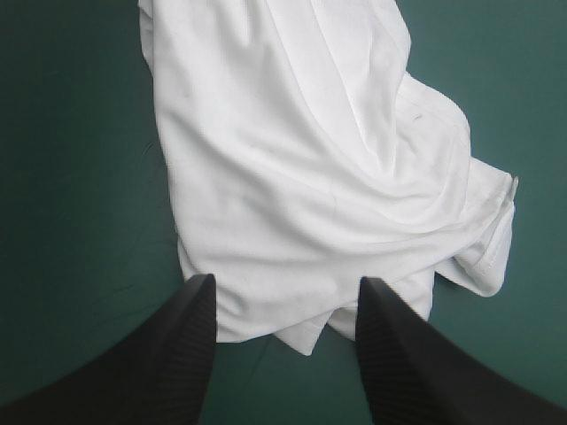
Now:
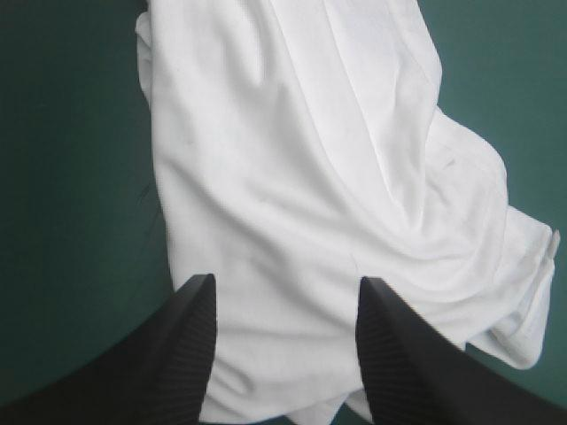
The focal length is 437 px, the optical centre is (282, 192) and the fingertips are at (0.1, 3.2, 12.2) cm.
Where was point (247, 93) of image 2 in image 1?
[237, 54]
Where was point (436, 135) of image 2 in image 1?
[405, 93]
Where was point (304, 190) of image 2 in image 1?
[288, 137]
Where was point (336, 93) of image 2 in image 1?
[315, 55]
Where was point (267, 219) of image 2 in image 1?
[256, 161]
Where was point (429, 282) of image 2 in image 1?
[400, 216]
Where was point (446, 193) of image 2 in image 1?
[415, 142]
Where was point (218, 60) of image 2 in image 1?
[211, 27]
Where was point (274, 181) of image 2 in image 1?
[262, 130]
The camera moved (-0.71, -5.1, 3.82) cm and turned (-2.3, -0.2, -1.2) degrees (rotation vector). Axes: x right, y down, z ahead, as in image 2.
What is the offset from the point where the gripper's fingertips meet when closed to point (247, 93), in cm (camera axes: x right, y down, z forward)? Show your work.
In image 1: (237, 54)
Lens distortion: small
Corrected for the turn = (237, 54) rotated by (2.3, 0.2, 1.2) degrees = (241, 34)
Shift in y = 34 - 93 = -59 px
Pixels from centre = 34 - 192 = -158 px
Depth = (focal length · move down - pixels from centre · move ahead) / shift = (437 · (-5.1) - (-158) · 3.82) / (-59) = (-2228.7 - (-603.56)) / (-59) = -1625.14 / (-59) = 27.5 cm
Right of the camera = (x - centre x) · depth / focal length = (247 - 282) · 27.5 / 437 = -2.2 cm
Down from the camera = (y - centre y) · depth / focal length = (93 - 192) · 27.5 / 437 = -6.2 cm
Offset = (right, down, depth) - fingertips = (-2.2, -6.2, 27.5) - (0.1, 3.2, 12.2) = (-2.3, -9.4, 15.3) cm
Would the fingertips close on that exact spot? no
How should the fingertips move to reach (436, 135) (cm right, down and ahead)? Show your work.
In image 1: (405, 93)
Lens distortion: small
Corrected for the turn = (405, 93) rotated by (2.3, 0.2, 1.2) degrees = (410, 77)
Shift in y = 77 - 135 = -58 px
Pixels from centre = 77 - 192 = -115 px
Depth = (focal length · move down - pixels from centre · move ahead) / shift = (437 · (-5.1) - (-115) · 3.82) / (-58) = (-2228.7 - (-439.3)) / (-58) = -1789.4 / (-58) = 30.9 cm
Right of the camera = (x - centre x) · depth / focal length = (436 - 282) · 30.9 / 437 = 10.9 cm
Down from the camera = (y - centre y) · depth / focal length = (135 - 192) · 30.9 / 437 = -4.0 cm
Offset = (right, down, depth) - fingertips = (10.9, -4.0, 30.9) - (0.1, 3.2, 12.2) = (10.8, -7.2, 18.7) cm
Would the fingertips close on that exact spot? no
